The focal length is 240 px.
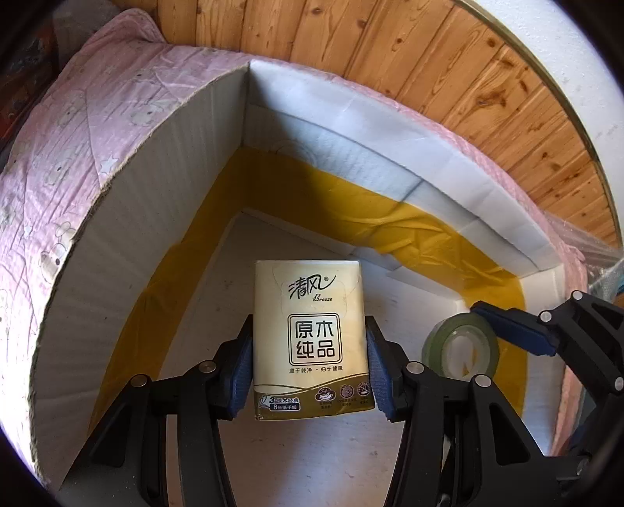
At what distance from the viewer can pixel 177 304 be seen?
0.372 ft

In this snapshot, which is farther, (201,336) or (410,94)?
(410,94)

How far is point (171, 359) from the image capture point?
0.425 feet

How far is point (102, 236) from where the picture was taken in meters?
0.042

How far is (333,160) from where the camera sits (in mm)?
109

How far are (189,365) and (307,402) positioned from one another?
90 mm

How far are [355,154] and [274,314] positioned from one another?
80 mm

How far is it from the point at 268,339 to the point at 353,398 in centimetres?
4.5

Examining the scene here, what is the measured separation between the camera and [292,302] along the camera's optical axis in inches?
4.13

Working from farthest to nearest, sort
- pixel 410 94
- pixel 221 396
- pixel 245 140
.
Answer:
pixel 410 94 → pixel 245 140 → pixel 221 396

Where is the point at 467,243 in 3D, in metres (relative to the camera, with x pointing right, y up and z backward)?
(0.095, 0.009, -0.122)

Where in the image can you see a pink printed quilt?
(78, 129)

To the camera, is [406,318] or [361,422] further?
[406,318]

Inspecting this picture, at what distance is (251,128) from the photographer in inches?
4.04

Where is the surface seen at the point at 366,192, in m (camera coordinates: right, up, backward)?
(0.030, 0.035, -0.119)

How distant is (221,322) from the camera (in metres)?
0.148

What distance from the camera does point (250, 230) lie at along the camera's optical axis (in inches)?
6.73

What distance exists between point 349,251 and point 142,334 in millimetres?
145
